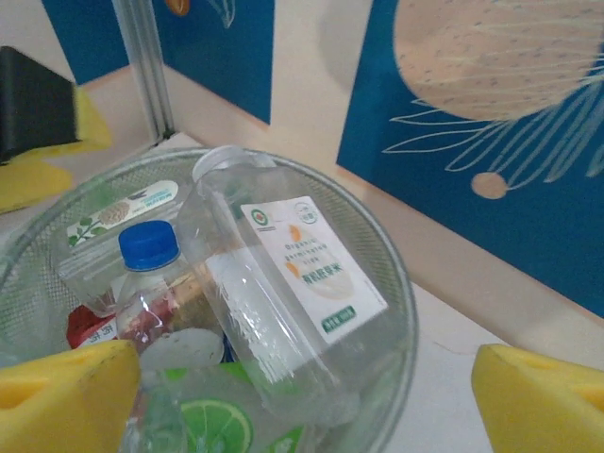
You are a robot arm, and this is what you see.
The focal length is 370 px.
How far are you from the plastic bottles? Measure from the fingertips.
A) 0.618 meters B) 0.337 meters C) 0.184 meters D) 0.101 meters
Answer:
D
Relative to my fingertips, how far to the side is the bin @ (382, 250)?
A) left by 0.057 meters B) right by 0.057 meters
Answer:
B
How far does the hand have to reach forward to get level with the bin?
A) 0.167 meters B) 0.097 meters
Answer:
A
